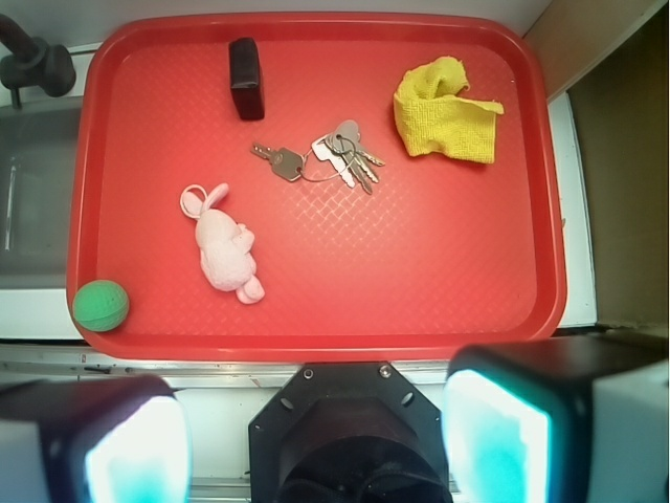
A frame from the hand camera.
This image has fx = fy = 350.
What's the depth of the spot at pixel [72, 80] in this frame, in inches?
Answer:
Maybe 11.7 inches.
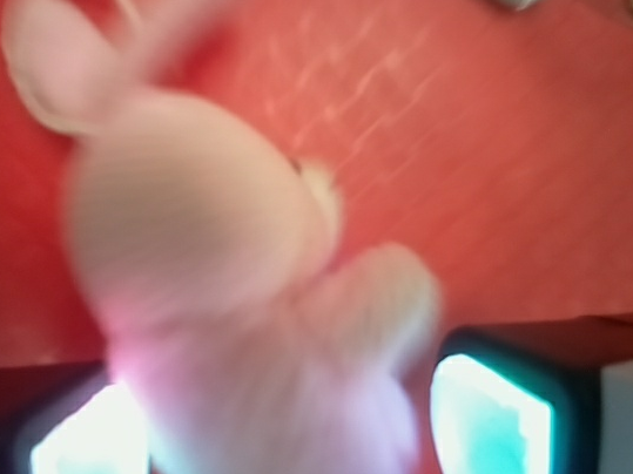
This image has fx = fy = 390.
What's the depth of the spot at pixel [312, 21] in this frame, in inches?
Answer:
Maybe 2.8 inches.
